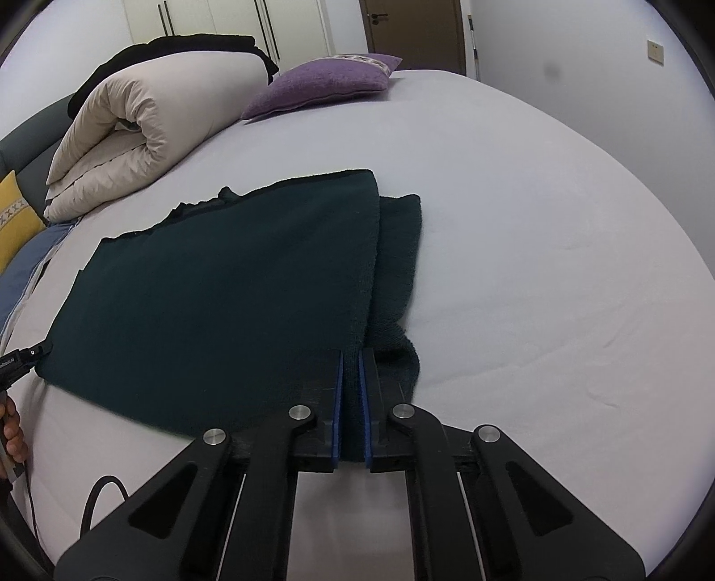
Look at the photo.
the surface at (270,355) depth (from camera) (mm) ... 159
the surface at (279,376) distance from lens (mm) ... 150
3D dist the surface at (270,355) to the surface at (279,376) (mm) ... 15
